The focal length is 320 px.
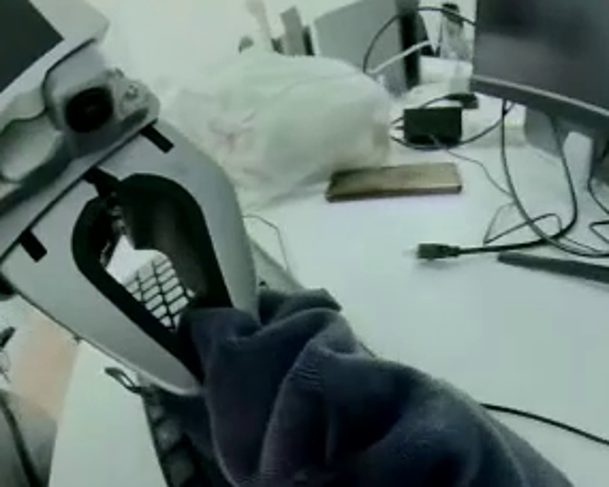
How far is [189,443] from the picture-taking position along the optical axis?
0.519 feet

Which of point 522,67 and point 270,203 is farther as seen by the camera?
point 270,203

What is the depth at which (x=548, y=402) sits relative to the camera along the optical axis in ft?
0.411

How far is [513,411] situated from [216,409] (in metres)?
0.148

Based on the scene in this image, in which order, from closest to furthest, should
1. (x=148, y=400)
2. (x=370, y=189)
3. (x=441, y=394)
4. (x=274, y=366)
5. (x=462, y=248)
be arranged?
(x=441, y=394) → (x=274, y=366) → (x=148, y=400) → (x=462, y=248) → (x=370, y=189)

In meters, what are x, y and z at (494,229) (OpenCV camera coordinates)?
(0.171, -0.020, 0.267)

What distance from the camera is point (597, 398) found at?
0.114 m

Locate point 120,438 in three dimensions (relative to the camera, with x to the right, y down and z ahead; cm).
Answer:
(-13.8, 12.5, 19.8)

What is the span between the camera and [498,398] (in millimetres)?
139

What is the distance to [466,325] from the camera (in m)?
0.188

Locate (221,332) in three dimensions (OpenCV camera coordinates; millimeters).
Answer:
(-33, 33, 124)

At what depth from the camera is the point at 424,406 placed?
0.085 metres

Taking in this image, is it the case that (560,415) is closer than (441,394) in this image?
No

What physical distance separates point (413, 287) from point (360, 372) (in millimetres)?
153

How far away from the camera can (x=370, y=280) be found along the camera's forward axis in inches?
9.99

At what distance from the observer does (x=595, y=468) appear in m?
0.087

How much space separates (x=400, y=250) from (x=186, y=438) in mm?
216

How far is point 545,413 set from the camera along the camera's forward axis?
0.396 feet

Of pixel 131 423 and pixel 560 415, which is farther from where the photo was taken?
pixel 131 423

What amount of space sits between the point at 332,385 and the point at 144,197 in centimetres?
12.0

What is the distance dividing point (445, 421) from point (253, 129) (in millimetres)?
387

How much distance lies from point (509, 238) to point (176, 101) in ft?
1.410

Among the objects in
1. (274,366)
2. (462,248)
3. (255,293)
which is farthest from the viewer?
(462,248)
